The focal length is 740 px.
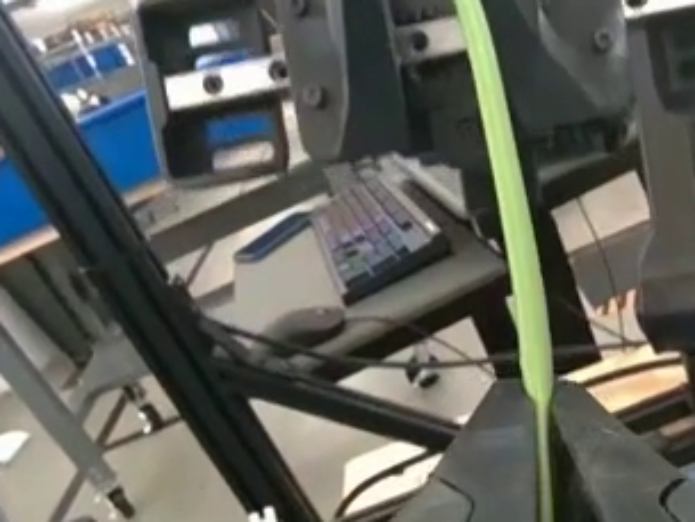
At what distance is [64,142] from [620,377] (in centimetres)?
49.1

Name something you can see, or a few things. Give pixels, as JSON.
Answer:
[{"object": "stem", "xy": [518, 224]}]

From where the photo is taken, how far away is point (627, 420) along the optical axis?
0.593 meters

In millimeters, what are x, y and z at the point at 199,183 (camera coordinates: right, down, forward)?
(-43, -23, 232)

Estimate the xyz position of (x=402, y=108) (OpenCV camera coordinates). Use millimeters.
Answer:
(13, -36, 175)

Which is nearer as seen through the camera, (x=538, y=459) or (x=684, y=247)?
(x=538, y=459)

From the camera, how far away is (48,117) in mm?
471

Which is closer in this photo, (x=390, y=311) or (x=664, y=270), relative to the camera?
(x=664, y=270)

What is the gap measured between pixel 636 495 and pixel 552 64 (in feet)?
0.382

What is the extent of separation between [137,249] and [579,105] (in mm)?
379

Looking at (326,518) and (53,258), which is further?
(53,258)

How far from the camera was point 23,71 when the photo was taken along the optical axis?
1.513ft

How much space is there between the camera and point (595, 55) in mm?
174

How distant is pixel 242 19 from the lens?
0.740 feet

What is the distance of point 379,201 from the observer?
3.964 ft

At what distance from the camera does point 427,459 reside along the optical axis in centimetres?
69.5

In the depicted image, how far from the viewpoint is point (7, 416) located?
3.685m

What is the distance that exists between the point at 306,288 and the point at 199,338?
1.798ft
